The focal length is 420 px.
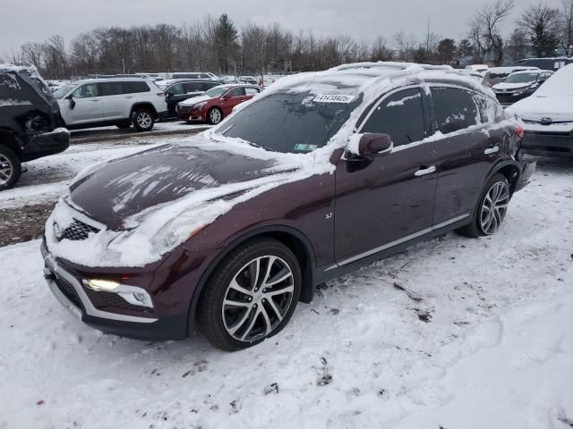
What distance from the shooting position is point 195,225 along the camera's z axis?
2467mm

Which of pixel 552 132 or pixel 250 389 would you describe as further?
pixel 552 132

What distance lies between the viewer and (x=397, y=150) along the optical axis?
11.4ft

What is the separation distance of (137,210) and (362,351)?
172 centimetres

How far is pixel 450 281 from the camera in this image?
12.4 feet

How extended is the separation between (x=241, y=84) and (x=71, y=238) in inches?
586

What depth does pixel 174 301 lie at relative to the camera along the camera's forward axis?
8.02 feet

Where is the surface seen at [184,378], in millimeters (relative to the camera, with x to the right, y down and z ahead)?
(-632, 1021, 2637)

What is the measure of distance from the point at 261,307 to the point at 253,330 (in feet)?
0.60

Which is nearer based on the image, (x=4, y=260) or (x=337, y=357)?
(x=337, y=357)

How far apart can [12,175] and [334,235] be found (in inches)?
243

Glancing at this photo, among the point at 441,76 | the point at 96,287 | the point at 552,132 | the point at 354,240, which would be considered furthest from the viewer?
the point at 552,132

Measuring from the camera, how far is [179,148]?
3.68 m

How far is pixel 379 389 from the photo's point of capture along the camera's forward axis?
2.51 metres

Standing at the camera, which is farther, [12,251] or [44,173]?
[44,173]

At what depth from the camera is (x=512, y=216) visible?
5371mm

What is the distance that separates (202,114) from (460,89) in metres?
12.3

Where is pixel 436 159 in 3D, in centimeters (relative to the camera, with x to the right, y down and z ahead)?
(132, -48, 373)

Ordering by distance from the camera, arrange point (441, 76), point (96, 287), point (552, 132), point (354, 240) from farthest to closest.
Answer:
point (552, 132), point (441, 76), point (354, 240), point (96, 287)

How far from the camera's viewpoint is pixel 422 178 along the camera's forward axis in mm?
3639

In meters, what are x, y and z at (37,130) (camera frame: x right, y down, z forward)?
(-4.20, -1.43, 7.15)

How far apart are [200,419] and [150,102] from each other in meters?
13.5

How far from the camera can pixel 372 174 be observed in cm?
326
